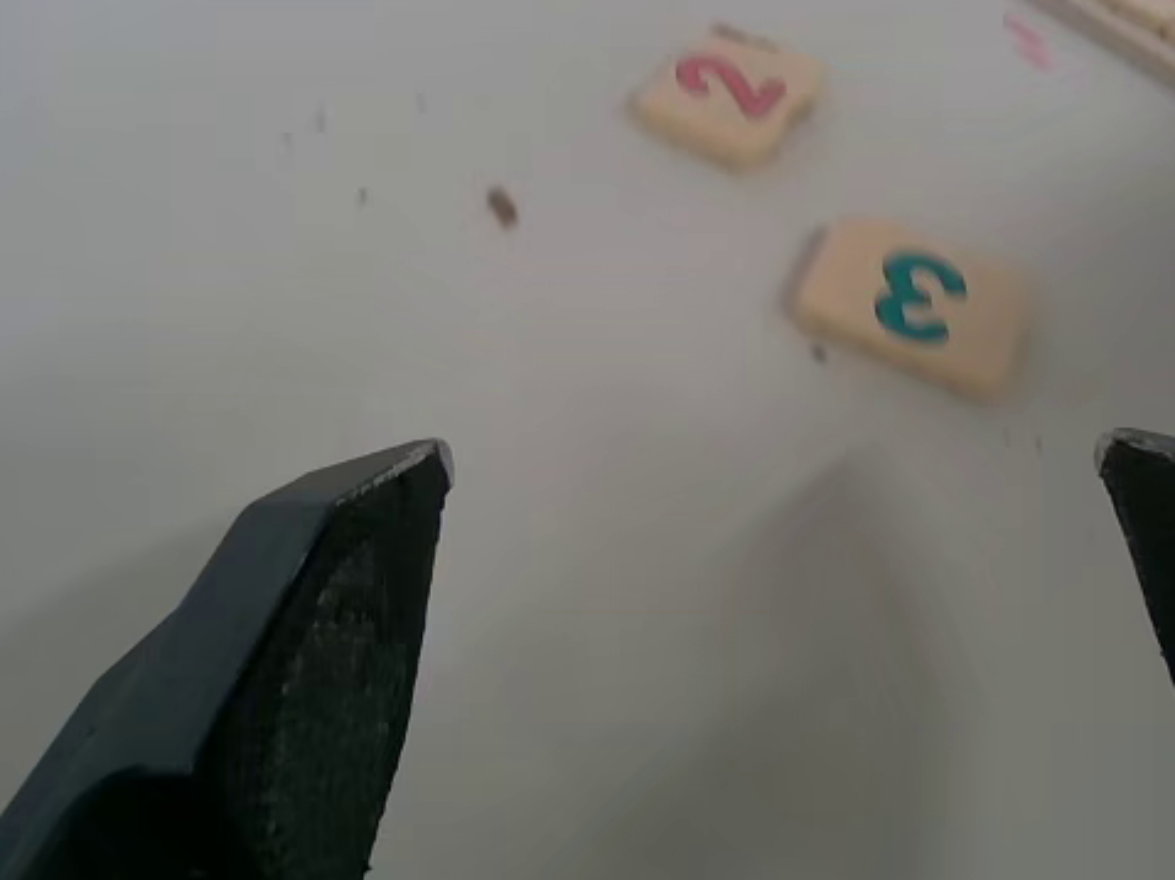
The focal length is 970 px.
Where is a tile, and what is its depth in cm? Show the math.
Position in the image: (942, 313)
Opposite edges: (812, 263), (1021, 343)
Size in pixels = sqrt((1021 - 812)^2 + (343 - 263)^2) = 224 px
Physical size ≈ 3.7 cm
Depth = focal length * physical size / size in pixels = 970 * 3.7 / 224 = 16.0 cm
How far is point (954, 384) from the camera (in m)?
0.152
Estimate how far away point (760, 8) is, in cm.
21.6
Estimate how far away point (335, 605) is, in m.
0.071
